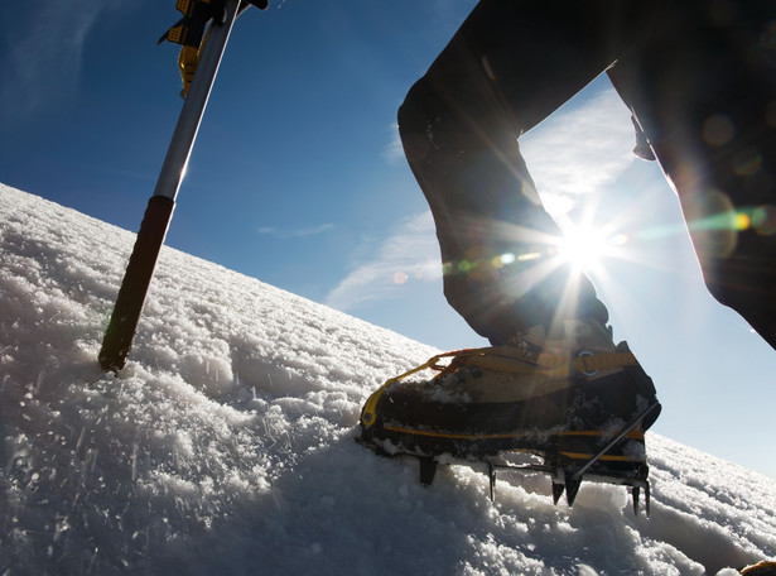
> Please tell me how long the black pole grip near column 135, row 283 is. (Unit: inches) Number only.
7.3
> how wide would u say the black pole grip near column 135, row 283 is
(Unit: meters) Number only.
0.026
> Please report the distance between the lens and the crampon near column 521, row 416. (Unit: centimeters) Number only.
53.9
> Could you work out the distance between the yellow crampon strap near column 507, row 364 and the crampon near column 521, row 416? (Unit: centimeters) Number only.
5.7
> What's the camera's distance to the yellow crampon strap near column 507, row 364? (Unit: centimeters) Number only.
56.3
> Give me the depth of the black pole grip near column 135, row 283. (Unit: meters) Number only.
0.525
